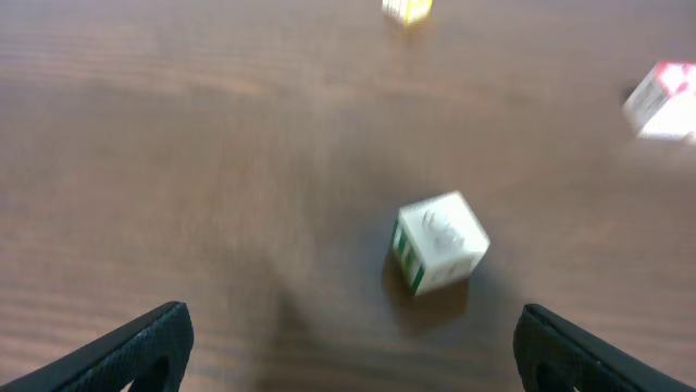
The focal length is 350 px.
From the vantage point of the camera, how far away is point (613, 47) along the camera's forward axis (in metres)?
0.284

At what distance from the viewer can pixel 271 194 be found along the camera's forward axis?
7.79 inches

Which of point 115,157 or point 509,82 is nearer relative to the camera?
point 115,157

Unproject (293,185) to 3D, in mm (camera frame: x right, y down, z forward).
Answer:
(-33, -6, 201)

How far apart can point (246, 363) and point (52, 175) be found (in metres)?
0.162

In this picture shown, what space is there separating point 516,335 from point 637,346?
10.6cm

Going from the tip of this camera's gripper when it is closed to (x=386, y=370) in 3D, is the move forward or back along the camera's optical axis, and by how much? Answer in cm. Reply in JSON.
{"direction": "forward", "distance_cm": 5.3}

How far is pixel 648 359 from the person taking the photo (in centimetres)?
15.3

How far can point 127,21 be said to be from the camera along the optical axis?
0.295m

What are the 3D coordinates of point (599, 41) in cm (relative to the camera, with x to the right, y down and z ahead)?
(20.5, -12.7, 28.7)

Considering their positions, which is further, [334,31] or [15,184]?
[334,31]

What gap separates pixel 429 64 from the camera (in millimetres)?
266

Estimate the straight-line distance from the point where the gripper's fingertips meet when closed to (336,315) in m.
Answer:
0.069

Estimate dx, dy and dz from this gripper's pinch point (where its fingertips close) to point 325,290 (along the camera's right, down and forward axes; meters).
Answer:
(-0.011, 0.011, 0.072)

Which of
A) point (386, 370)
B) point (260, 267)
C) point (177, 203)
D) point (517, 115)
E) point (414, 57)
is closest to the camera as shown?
point (386, 370)

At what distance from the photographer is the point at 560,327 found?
78 mm

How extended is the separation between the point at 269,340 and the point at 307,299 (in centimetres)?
2.4

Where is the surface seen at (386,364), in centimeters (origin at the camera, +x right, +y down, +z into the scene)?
(1.5, 7.1, 15.0)

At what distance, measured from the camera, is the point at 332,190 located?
20.0cm

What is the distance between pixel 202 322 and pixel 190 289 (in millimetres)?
18

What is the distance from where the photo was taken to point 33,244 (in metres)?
0.178

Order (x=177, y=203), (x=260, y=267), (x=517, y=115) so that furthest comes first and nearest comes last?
(x=517, y=115) → (x=177, y=203) → (x=260, y=267)

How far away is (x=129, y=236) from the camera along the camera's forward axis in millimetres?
181

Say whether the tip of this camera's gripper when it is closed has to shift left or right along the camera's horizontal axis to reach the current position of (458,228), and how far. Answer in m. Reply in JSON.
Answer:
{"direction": "right", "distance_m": 0.047}

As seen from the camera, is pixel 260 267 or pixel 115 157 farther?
pixel 115 157

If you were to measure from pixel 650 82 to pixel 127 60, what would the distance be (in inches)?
14.23

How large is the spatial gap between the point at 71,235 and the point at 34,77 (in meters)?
0.151
